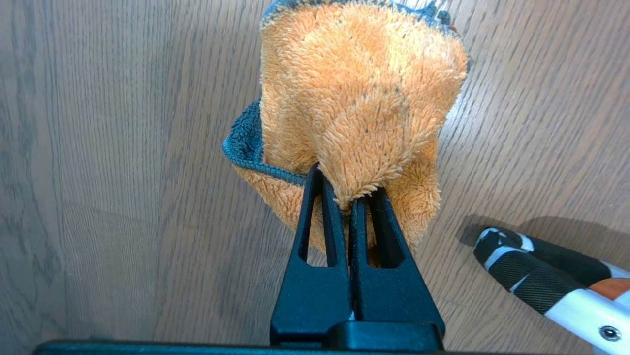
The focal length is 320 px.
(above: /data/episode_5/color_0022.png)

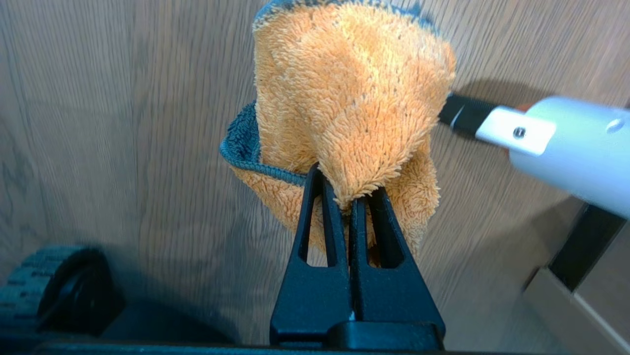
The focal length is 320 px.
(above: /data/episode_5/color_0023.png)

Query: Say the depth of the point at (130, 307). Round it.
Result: roughly 43 centimeters
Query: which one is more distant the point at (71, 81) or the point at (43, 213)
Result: the point at (43, 213)
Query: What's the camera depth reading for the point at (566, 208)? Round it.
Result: roughly 42 centimeters
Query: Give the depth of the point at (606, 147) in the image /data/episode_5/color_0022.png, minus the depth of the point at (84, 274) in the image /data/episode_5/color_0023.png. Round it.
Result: -13 centimeters
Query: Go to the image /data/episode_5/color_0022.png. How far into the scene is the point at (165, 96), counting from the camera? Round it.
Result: roughly 32 centimeters
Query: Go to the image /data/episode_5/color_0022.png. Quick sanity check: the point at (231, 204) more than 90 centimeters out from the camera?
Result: nope
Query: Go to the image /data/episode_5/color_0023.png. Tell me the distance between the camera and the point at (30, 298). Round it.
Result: roughly 35 centimeters
